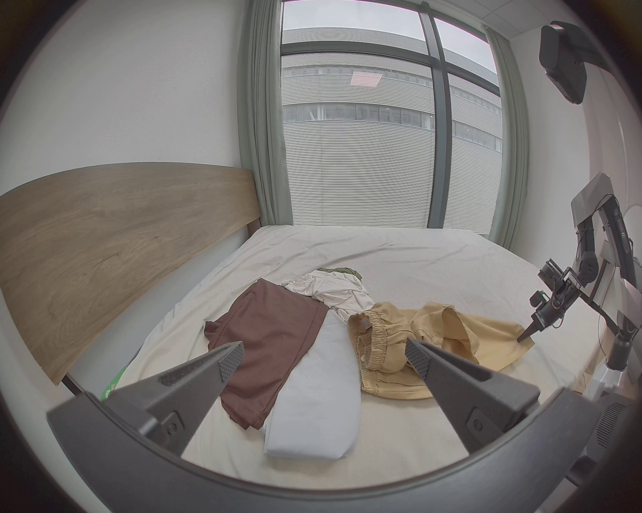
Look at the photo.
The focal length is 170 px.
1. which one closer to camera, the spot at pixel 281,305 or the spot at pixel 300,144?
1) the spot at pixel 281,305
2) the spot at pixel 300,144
1) the spot at pixel 281,305
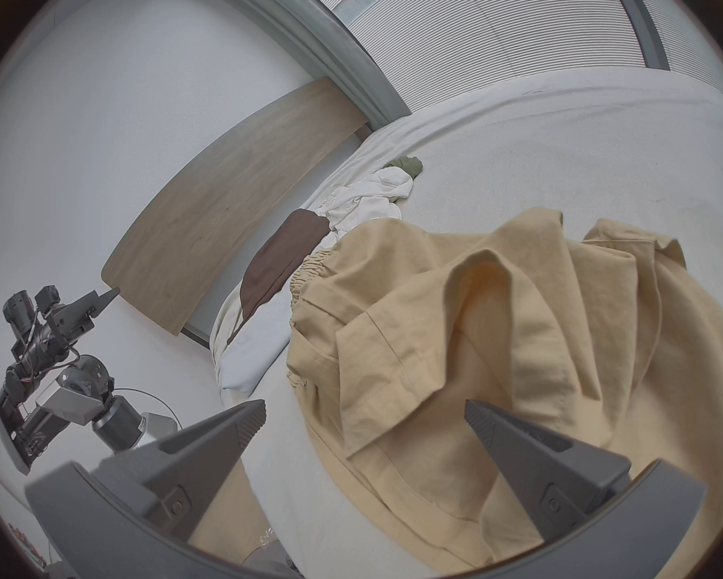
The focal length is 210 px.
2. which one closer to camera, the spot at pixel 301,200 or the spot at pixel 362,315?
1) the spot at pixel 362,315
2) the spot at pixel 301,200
1) the spot at pixel 362,315
